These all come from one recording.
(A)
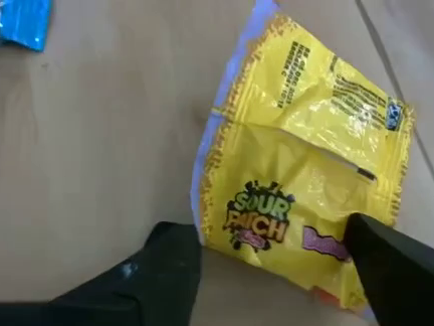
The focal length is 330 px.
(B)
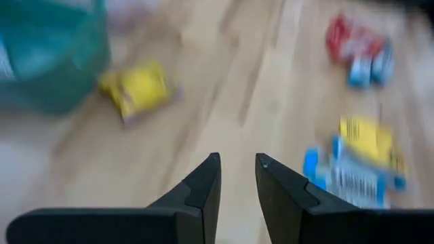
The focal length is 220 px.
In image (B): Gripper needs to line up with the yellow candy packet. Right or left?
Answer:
left
